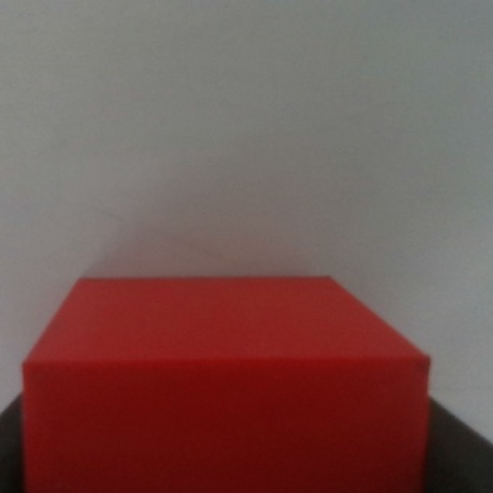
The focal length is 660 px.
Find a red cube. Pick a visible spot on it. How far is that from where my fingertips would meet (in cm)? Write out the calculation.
Where the fingertips would meet: at (224, 419), depth ≈ 11.9 cm
Red cube: at (227, 403), depth ≈ 8.6 cm
Ahead = object depth - fingertip depth = 8.6 - 11.9 = -3.3 cm
Right of the fingertips ≈ -0.1 cm
Down from the fingertips ≈ -1.0 cm
Total distance = √(ahead² + right² + down²) = √((-3.3)² + (-0.1)² + (-1.0)²) = 3.4 cm
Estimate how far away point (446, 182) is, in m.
0.140
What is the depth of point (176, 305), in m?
0.112
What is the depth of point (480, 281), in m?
0.144
